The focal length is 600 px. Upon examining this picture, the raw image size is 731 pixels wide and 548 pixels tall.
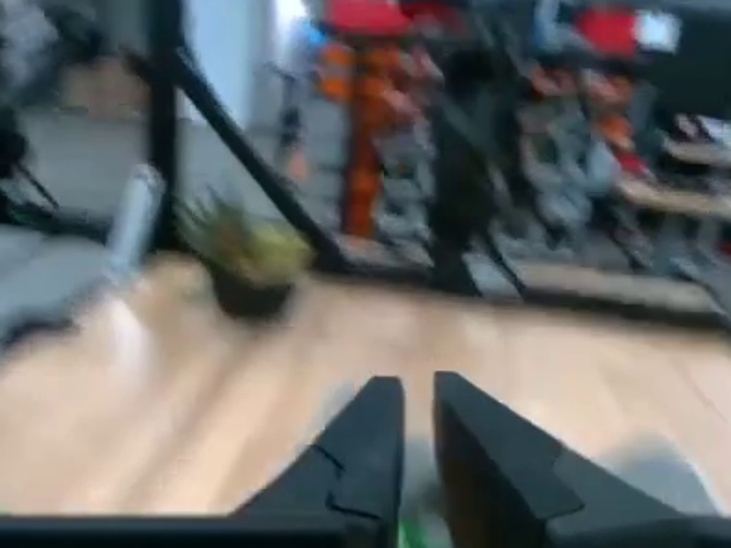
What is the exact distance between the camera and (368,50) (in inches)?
95.94

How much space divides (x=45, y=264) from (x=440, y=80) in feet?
1.57

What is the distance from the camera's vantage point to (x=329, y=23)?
2.57 m

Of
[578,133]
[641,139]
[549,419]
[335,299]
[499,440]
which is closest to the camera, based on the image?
[499,440]

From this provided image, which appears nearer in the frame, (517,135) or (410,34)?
(517,135)

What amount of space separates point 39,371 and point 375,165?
214.5cm

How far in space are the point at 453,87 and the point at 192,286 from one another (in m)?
0.34

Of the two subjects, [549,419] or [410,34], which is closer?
[549,419]

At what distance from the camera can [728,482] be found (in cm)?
42.9

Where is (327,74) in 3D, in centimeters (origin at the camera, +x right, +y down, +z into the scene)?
(-16.5, -86.3, 261.2)

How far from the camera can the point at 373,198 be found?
2.52 m

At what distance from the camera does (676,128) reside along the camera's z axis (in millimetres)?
3498

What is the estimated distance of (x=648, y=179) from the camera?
7.688 ft

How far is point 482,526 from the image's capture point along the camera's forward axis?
7.3cm

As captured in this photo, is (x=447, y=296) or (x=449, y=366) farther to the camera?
(x=447, y=296)

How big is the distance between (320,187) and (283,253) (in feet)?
7.18

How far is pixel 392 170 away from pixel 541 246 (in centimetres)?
66.7

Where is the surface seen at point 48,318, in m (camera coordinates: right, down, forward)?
(-0.286, 0.040, 0.532)

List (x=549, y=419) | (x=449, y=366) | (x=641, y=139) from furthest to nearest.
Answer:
(x=641, y=139), (x=449, y=366), (x=549, y=419)

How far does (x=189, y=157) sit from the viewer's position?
712mm

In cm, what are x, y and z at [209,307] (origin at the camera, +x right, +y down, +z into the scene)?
(-15.9, 3.4, 60.6)

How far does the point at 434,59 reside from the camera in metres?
0.52

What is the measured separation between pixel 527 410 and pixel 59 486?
348 mm
